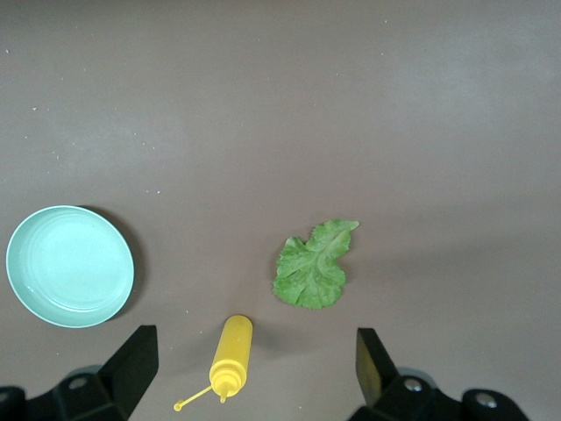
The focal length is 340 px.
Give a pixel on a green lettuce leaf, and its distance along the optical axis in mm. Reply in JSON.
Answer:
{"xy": [313, 266], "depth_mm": 539}

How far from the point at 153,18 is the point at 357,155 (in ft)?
1.198

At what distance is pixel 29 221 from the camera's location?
0.518 m

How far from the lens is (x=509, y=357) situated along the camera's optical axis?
0.575m

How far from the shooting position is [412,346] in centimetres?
57.2

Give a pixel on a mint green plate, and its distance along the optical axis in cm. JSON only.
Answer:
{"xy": [71, 266], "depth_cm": 54.7}

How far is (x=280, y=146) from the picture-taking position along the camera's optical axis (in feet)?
1.717

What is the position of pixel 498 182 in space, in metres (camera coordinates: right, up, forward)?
(0.341, 0.046, 0.532)

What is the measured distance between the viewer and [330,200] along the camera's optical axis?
0.536 meters

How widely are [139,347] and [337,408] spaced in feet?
1.850

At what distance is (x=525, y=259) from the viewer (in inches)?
21.64

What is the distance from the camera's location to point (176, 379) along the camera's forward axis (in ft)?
1.907

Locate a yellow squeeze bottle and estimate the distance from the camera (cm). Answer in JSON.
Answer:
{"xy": [232, 355], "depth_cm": 44.4}

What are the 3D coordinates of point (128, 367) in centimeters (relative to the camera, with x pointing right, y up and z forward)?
(-5.6, -5.6, 12.1)

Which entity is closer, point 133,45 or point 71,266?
point 133,45

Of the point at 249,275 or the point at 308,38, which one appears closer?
the point at 308,38

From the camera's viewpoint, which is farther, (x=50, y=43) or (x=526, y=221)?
(x=526, y=221)

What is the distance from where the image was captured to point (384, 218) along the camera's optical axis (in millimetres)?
540

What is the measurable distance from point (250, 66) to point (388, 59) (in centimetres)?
20.8

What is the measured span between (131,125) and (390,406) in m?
0.533
